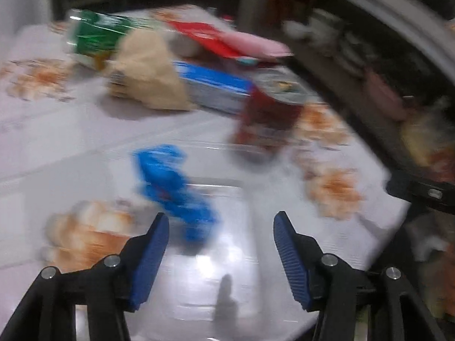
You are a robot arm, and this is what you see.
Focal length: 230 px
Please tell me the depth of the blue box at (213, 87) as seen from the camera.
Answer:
I'd estimate 27.8 cm.
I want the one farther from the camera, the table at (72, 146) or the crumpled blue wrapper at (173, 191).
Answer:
Looks like the table.
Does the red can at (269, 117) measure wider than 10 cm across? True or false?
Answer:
false
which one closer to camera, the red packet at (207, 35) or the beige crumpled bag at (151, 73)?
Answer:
The beige crumpled bag.
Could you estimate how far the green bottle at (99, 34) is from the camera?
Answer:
I'd say 25.0 cm.
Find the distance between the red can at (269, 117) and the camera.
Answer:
21.3 cm or so.
